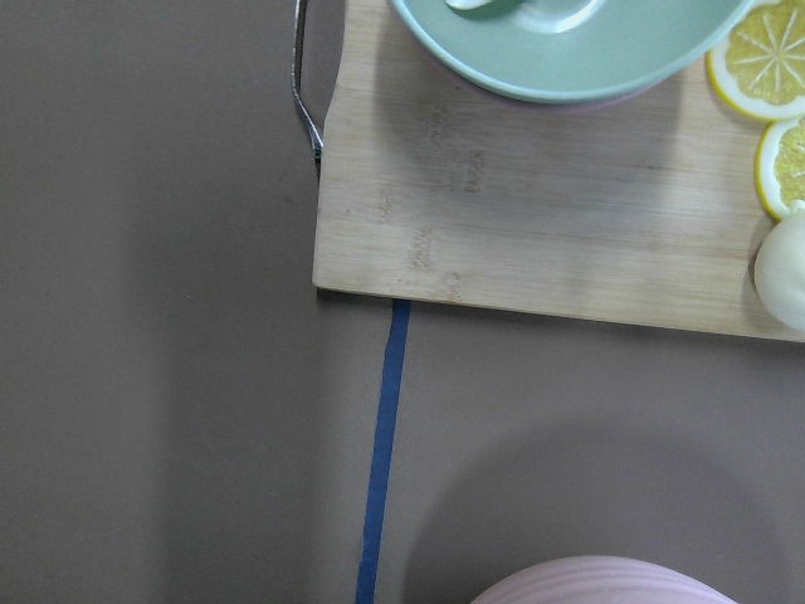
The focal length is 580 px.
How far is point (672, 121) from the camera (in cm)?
26.5
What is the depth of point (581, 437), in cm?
29.8
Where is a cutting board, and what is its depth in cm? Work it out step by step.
Position in the image: (619, 213)
Edge pixels: (324, 141), (754, 190)
Apparent size = √((754 - 324)² + (190 - 141)²) = 433 px
Physical size ≈ 20.0 cm
Distance from the camera = focal length × physical size / apparent size = 580 × 20.0 / 433 = 26.8 cm
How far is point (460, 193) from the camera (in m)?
0.27
